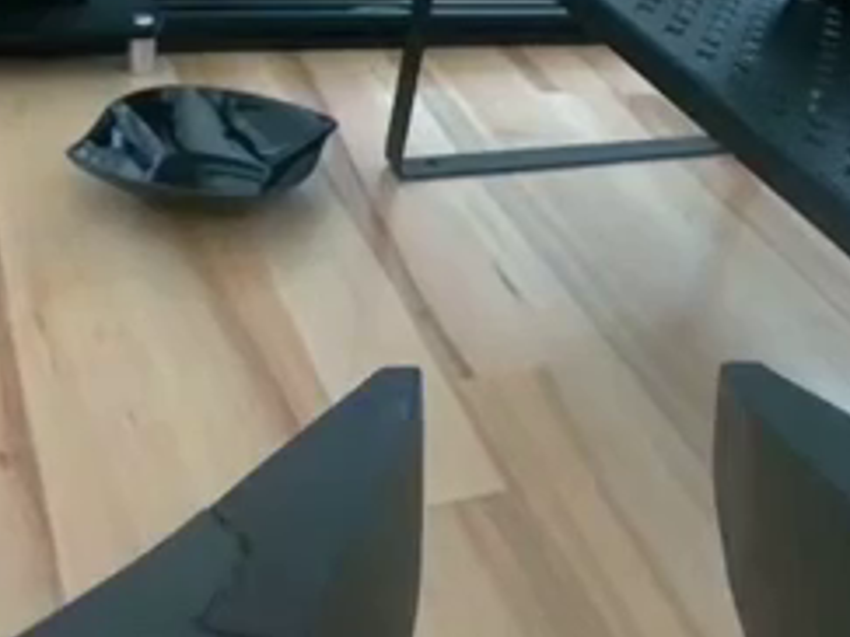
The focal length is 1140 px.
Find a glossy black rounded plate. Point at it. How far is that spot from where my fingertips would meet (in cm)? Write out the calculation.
Where the fingertips would meet: at (582, 413), depth ≈ 10.9 cm
Glossy black rounded plate: at (197, 145), depth ≈ 45.1 cm
Forward = object depth - fingertip depth = 45.1 - 10.9 = 34.2 cm
Right of the fingertips ≈ -11.9 cm
Down from the fingertips ≈ -4.8 cm
Distance = √(forward² + right² + down²) = √(34.2² + (-11.9)² + (-4.8)²) = 36.5 cm
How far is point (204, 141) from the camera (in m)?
0.453
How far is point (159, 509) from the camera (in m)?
0.326
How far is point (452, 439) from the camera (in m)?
0.373
